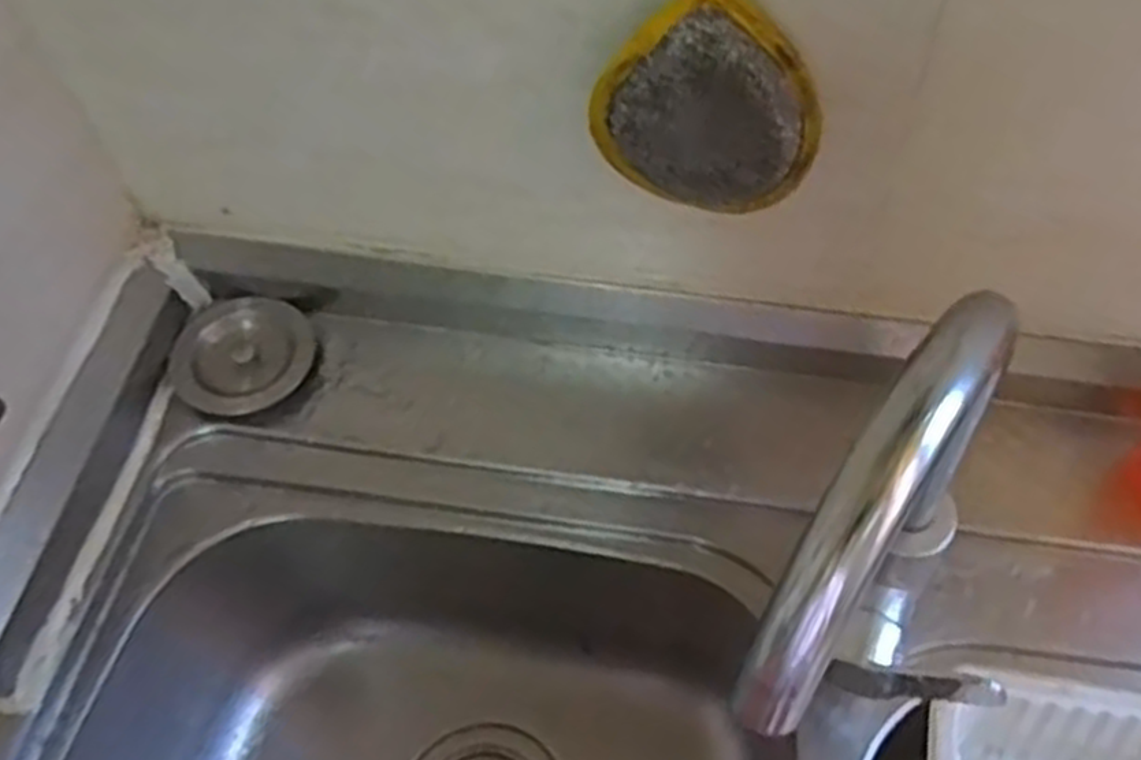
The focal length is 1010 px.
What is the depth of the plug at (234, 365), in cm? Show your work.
Edge pixels: (169, 357), (317, 357)
True size: about 9.3 cm
Apparent size = 317 - 169 = 148 px
Depth = focal length * true size / apparent size = 1010 * 9.3 / 148 = 63.5 cm
